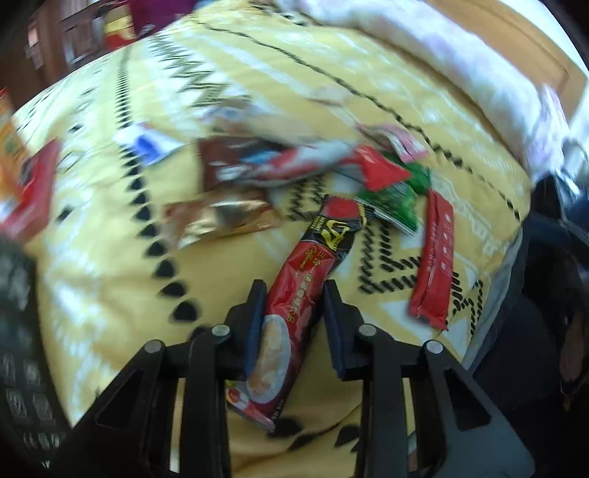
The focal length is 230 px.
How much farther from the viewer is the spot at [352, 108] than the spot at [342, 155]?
about 0.095 m
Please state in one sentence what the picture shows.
The picture shows a black gripper reaching for a red packet among assorted wrappers on a yellow patterned cloth.
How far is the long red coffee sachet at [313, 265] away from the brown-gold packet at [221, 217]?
about 0.067 m
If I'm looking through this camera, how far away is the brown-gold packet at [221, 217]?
about 0.142 m
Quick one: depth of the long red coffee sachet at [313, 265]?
about 0.119 m
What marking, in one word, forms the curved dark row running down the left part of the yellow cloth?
Triangles
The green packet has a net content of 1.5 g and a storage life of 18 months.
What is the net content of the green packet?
1.5 g
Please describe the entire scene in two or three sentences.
A black two-fingered gripper is positioned around a long red packet lying on a yellow patterned cloth. Several other packets and wrappers in red, green, gold and brown are scattered across the cloth. A pale, bunched fabric and a wooden surface are visible in the blurred background.
